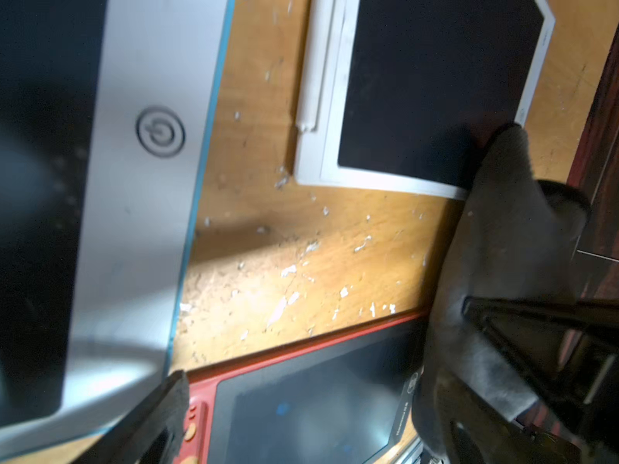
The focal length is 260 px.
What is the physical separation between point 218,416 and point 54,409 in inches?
2.37

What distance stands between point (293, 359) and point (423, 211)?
0.128 metres

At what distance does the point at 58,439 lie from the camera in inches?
3.19

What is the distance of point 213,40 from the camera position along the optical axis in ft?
0.263

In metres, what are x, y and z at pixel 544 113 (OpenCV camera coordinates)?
(0.255, -0.121, 0.287)

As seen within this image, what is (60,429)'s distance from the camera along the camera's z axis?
81 mm

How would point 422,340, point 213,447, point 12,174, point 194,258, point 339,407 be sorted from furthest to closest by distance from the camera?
point 422,340 → point 339,407 → point 213,447 → point 194,258 → point 12,174

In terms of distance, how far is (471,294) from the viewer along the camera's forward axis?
196 millimetres

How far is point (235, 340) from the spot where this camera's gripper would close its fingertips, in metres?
0.038

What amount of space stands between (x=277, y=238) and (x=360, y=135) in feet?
0.196

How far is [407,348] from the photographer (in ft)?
0.737

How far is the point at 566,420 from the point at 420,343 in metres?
0.104

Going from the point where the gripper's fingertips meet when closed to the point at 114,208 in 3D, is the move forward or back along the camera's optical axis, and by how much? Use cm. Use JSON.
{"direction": "back", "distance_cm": 2.1}

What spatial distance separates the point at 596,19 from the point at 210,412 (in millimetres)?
527

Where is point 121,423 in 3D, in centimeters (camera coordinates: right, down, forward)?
(-5.3, 5.0, 7.1)

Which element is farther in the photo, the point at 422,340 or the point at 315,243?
the point at 422,340

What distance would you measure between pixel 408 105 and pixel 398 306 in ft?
0.438

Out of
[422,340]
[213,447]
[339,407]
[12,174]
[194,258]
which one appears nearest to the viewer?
[12,174]

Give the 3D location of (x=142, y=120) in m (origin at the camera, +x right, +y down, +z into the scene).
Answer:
(-0.047, -0.029, 0.073)

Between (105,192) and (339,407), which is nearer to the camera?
(105,192)

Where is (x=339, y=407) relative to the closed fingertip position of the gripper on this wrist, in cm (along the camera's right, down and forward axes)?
(2.2, 6.4, 8.7)

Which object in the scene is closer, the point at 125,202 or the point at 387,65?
the point at 125,202

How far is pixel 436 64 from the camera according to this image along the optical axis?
5.76 inches

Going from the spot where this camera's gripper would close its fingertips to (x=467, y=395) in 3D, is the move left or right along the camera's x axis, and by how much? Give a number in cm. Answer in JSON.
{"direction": "right", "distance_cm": 4.8}

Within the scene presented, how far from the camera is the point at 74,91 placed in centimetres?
6.4

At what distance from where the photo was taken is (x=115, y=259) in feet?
0.255

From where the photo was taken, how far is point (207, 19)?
0.078m
